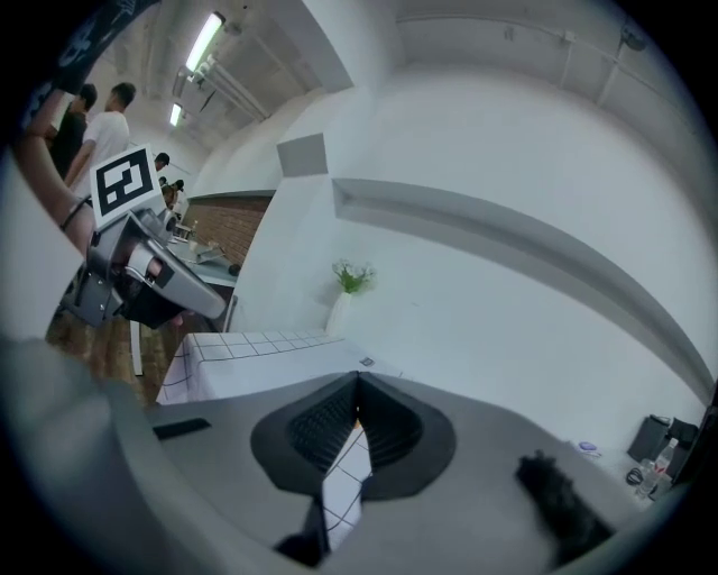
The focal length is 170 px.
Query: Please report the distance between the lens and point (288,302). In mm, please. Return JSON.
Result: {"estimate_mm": 807}
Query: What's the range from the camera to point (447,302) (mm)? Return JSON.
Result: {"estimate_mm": 540}
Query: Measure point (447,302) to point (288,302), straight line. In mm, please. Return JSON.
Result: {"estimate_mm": 707}
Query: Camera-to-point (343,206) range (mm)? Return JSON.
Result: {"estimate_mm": 772}
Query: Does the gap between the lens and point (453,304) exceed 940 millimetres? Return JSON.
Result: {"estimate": false}
